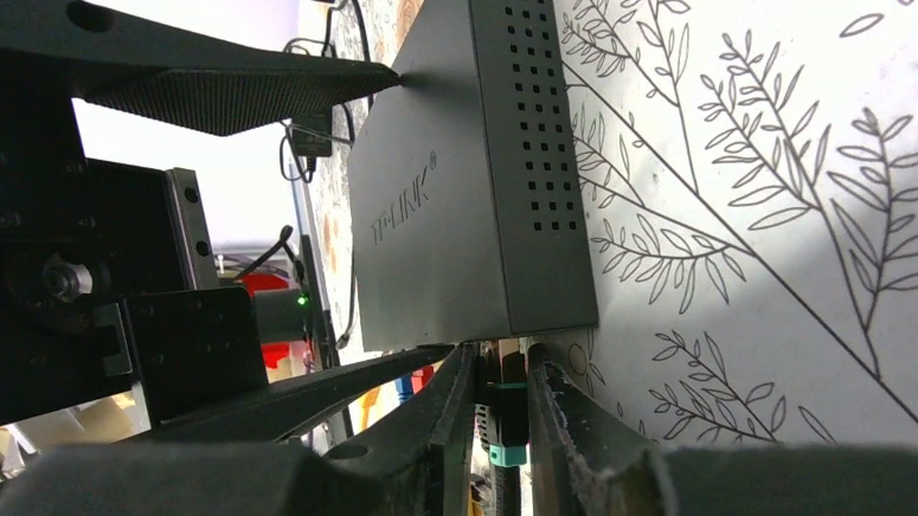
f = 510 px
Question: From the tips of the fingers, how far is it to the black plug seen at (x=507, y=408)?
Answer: 1.9 cm

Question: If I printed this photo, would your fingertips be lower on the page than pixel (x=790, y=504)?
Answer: no

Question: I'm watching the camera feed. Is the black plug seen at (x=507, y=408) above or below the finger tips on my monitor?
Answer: below

